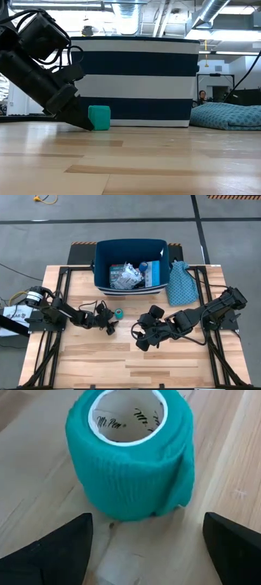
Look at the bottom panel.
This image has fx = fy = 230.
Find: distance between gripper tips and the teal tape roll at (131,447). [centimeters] The straight-line distance between the gripper tips and the teal tape roll at (131,447) is 5.0 centimeters.
